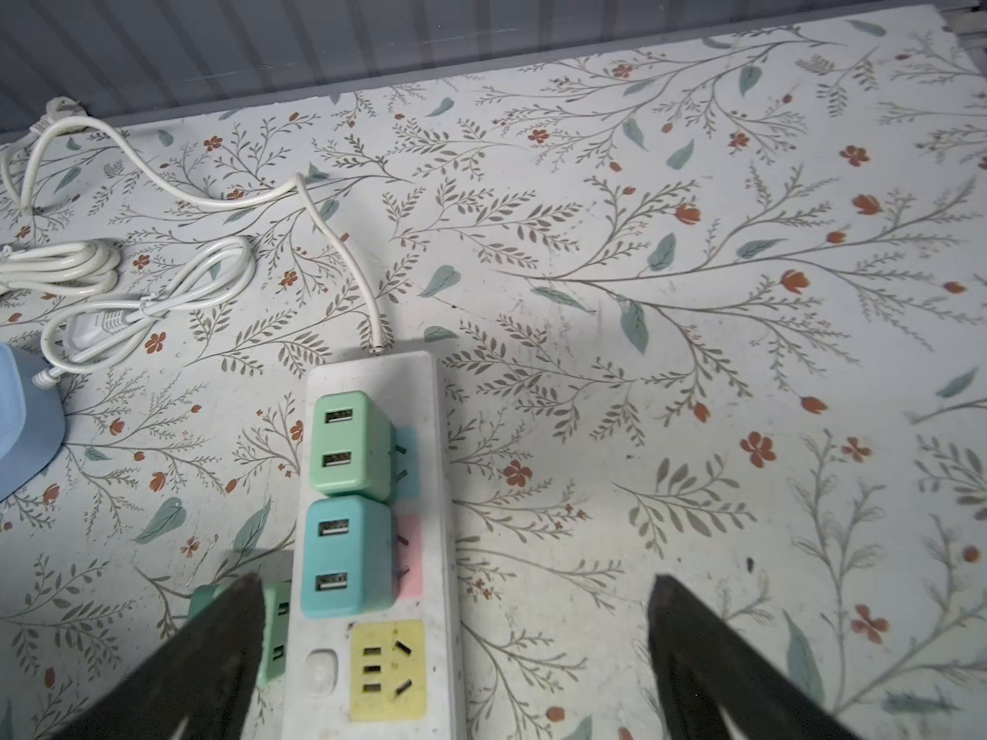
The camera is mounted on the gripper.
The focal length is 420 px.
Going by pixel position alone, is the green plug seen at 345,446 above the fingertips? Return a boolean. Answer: True.
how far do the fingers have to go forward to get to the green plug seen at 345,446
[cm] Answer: Only counting the approach direction, the green plug seen at 345,446 is forward of the fingertip plane by 8.0 cm.
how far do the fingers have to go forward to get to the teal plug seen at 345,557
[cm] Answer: Only counting the approach direction, the teal plug seen at 345,557 is forward of the fingertip plane by 4.9 cm.
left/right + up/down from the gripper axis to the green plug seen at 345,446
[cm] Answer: Aligning the claw with the green plug seen at 345,446 in the gripper's frame takes 4.5 cm to the left and 2.2 cm down.
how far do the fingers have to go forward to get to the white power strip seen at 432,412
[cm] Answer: Only counting the approach direction, the white power strip seen at 432,412 is forward of the fingertip plane by 12.7 cm.
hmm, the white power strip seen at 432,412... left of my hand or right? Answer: Relative to the gripper, the white power strip seen at 432,412 is on the left.
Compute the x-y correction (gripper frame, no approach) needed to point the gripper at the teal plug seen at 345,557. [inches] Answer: The alignment correction needed for the teal plug seen at 345,557 in the end effector's frame is 1.6 in to the left and 1.8 in down.
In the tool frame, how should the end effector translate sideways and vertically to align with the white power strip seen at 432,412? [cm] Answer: The alignment correction needed for the white power strip seen at 432,412 in the end effector's frame is 1.1 cm to the left and 3.7 cm down.
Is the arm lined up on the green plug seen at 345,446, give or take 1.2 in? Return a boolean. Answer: False
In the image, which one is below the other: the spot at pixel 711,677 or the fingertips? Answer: In the image, the spot at pixel 711,677 is below the fingertips.
